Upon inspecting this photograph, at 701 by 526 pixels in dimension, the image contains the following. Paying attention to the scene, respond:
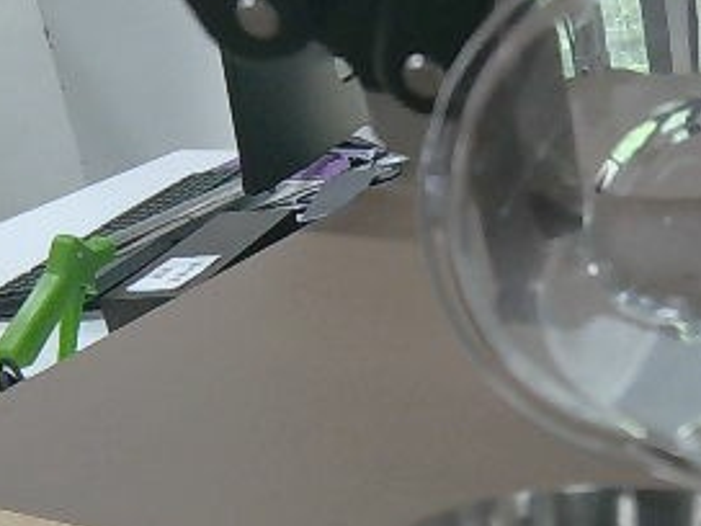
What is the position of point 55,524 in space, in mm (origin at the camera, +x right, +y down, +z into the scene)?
(-130, 117, 548)

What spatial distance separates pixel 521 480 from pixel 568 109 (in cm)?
44.0

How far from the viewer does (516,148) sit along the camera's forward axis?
0.121 meters

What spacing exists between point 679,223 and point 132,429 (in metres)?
0.586

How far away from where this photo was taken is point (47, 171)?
2530 millimetres

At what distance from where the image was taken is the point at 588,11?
4.54 inches

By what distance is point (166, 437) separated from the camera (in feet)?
2.158

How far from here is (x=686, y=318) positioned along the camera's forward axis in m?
0.119

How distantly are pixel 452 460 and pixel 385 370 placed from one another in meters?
0.127

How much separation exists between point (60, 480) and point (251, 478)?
0.105 m

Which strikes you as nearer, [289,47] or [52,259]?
[289,47]

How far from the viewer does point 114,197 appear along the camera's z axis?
1624mm

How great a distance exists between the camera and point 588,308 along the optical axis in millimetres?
121

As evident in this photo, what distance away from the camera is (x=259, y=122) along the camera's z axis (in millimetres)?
988

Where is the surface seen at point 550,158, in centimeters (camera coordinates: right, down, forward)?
(2.0, -1.1, 12.1)

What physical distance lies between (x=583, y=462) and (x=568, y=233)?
440 millimetres

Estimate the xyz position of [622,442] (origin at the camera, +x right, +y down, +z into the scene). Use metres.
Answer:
(0.028, 0.018, 0.119)

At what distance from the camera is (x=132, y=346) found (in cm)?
80.2

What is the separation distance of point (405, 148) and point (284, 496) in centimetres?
45.3
